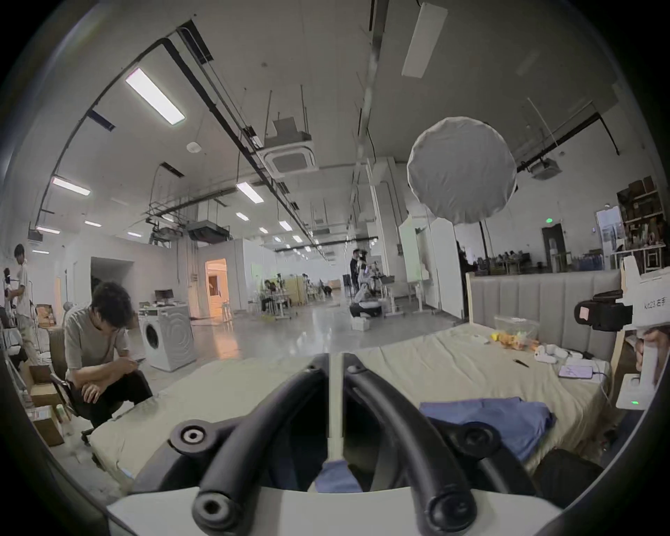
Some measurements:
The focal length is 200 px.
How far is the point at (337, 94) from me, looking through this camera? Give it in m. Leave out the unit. 3.5
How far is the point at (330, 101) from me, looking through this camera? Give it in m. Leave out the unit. 3.8
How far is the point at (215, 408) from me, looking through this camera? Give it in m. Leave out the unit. 0.6
